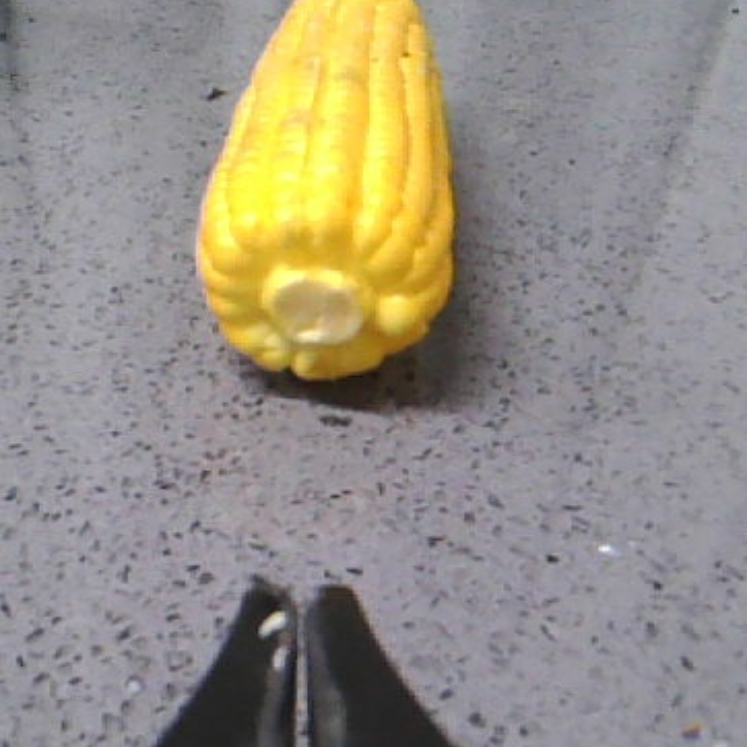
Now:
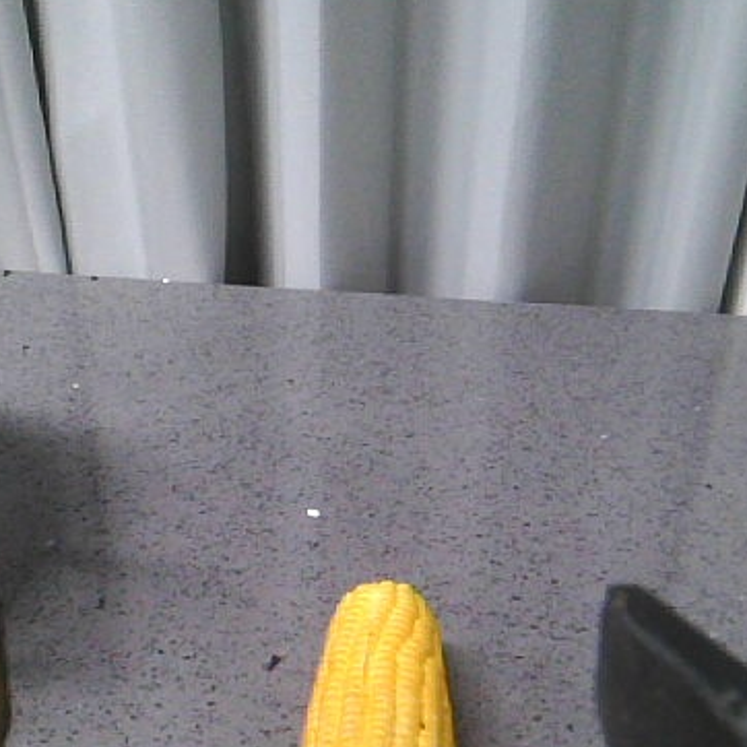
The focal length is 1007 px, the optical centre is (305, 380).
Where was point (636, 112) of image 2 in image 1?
out of view
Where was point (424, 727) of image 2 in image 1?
[408, 55]
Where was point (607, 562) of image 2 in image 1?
[619, 53]
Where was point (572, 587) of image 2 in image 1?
[578, 68]
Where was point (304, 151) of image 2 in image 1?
out of view
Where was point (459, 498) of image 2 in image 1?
[445, 0]
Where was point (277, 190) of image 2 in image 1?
out of view
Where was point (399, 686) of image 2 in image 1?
[378, 22]
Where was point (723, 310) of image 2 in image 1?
out of view
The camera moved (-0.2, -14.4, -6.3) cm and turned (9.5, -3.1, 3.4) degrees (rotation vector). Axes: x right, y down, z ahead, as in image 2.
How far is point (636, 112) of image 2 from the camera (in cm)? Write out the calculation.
Same point in image 1: out of view, so can't triangulate
Depth ≈ 64.8 cm
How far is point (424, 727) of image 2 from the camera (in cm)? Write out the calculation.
Same point in image 1: (408, 55)
Lens distortion: small
Corrected for the turn = (408, 55) rotated by (-9.5, 3.1, -3.4) degrees = (444, 223)
Parallax in y = 223 − 727 = -504 px
Pixels from centre = 223 − 380 = -157 px
Depth = (focal length × move down − pixels from centre × move ahead) ÷ parallax = (1007 × (-14.4) − (-157) × (-6.3)) ÷ (-504) = (-14500.8 − 989.1) ÷ (-504) = -15489.9 ÷ (-504) = 30.7 cm
